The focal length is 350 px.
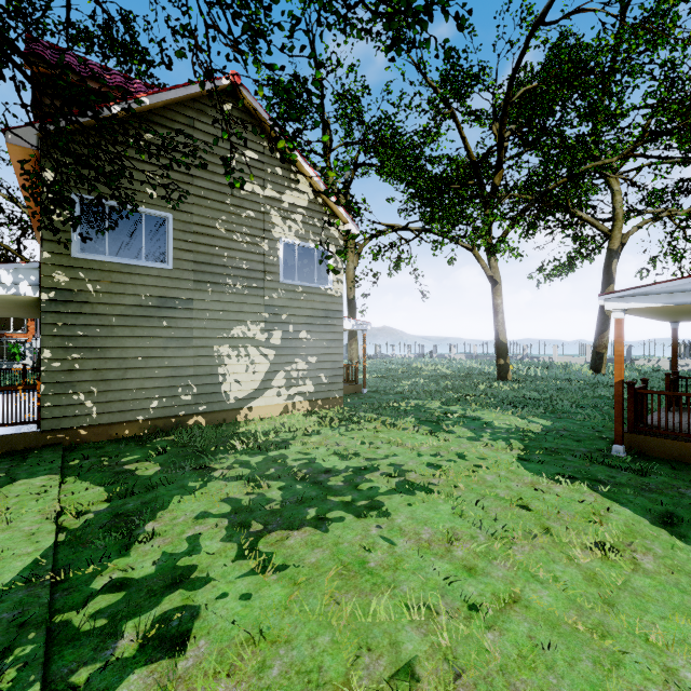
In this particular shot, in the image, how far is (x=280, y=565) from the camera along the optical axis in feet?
11.2

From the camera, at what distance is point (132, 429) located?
27.1 feet

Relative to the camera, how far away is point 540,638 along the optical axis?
8.37 feet

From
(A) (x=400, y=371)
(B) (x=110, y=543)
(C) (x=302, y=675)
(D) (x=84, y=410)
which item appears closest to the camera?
(C) (x=302, y=675)

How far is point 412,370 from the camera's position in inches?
1117

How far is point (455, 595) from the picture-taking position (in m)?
2.99

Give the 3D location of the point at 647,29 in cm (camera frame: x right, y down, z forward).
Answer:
(1177, -1232, 1348)

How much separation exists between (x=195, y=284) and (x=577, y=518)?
918 centimetres

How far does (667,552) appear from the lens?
143 inches

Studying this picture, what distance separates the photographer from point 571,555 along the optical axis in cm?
347

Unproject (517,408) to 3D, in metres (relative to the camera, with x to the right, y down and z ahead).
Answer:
(5.88, 2.16, 11.79)

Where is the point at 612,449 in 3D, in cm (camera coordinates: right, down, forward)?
(532, 207, 688)

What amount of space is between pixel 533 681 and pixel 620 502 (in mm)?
3611

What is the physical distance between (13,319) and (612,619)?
52.3 metres

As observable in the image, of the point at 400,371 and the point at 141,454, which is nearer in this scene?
the point at 141,454

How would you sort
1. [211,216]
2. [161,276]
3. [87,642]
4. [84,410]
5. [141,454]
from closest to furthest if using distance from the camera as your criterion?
[87,642], [141,454], [84,410], [161,276], [211,216]

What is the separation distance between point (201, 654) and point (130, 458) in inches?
206

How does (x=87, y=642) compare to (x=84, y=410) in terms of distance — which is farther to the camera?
(x=84, y=410)

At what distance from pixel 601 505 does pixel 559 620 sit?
104 inches

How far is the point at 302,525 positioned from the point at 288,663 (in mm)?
1809

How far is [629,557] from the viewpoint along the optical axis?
11.6 ft

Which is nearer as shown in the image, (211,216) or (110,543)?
(110,543)

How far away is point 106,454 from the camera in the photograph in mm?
6891
